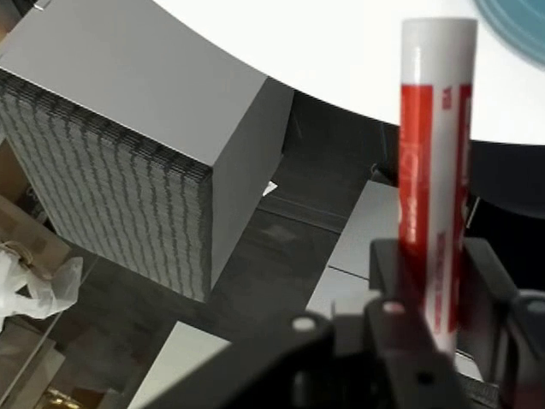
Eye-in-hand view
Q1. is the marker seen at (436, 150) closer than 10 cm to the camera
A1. No.

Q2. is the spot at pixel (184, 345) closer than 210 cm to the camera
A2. No.

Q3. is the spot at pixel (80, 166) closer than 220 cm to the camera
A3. Yes.

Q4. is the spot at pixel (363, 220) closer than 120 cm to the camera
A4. No.

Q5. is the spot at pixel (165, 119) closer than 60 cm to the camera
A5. No.

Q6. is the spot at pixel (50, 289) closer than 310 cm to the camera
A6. Yes.

